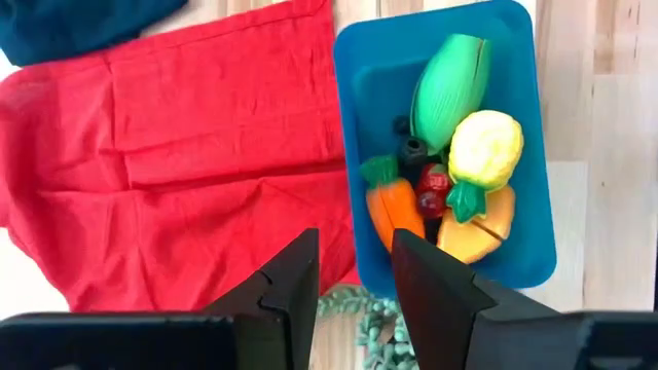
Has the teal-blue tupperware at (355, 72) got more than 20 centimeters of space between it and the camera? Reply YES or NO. YES.
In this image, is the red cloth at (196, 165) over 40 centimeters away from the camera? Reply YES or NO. NO.
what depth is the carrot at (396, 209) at 24.9 centimeters.
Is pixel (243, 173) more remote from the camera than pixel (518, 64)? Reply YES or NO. YES.
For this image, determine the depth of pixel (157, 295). 32.6 centimeters.
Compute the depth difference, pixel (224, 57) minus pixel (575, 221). 4.0 centimeters.
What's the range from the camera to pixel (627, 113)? 25.7 centimeters.
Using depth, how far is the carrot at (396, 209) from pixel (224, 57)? 20.9 centimeters.
